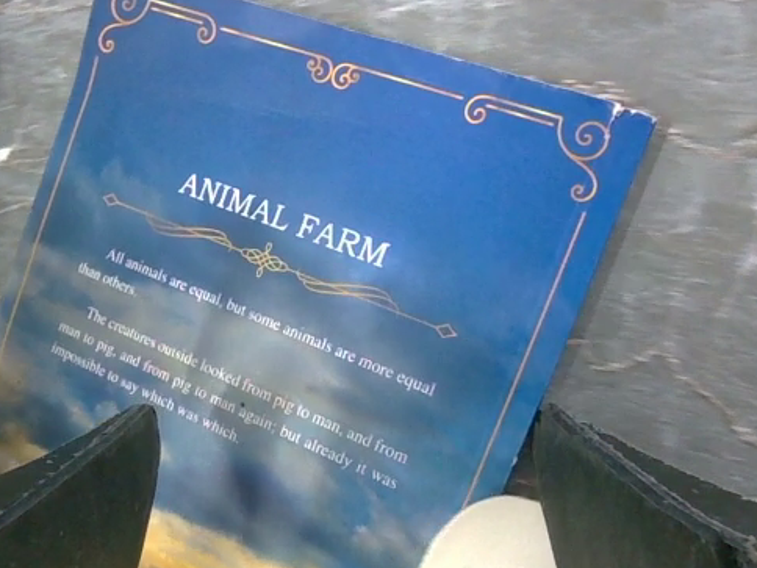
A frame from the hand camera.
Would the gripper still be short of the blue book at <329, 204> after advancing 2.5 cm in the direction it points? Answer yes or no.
Yes.
